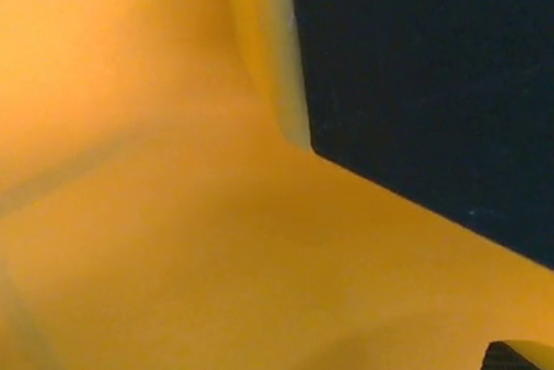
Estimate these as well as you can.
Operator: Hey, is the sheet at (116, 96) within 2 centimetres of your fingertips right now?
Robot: no
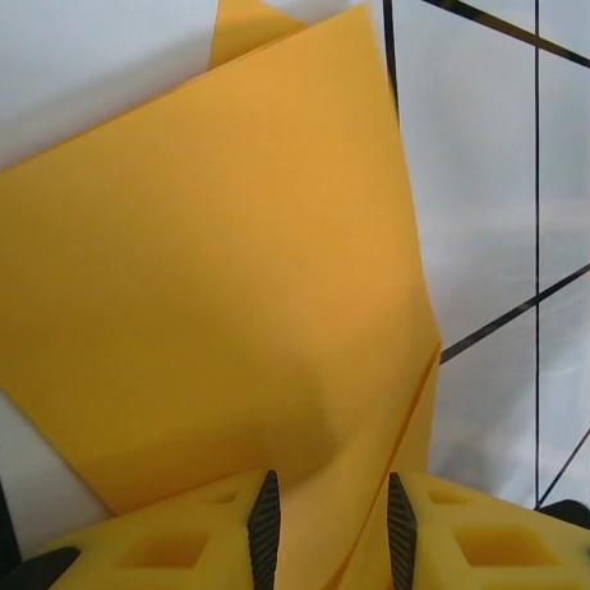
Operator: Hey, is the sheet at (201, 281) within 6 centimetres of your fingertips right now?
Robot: yes
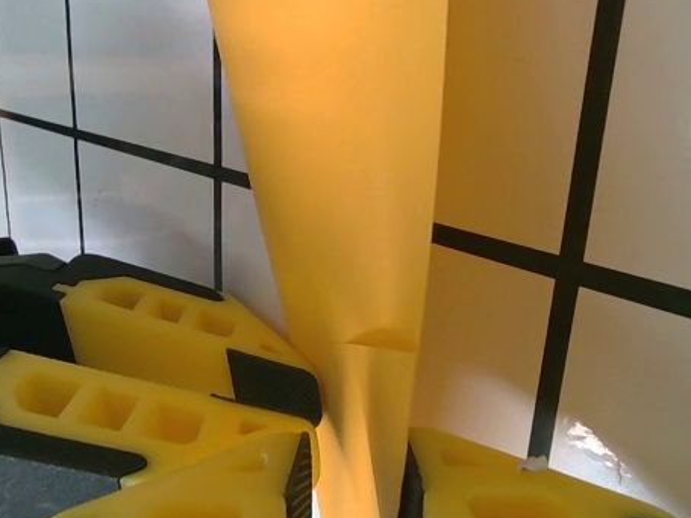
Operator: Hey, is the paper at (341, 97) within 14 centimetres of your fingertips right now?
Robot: yes
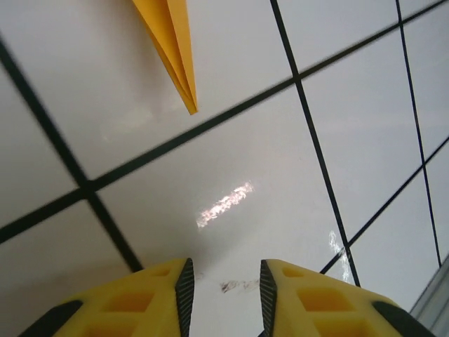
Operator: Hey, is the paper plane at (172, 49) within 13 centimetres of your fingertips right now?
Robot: yes
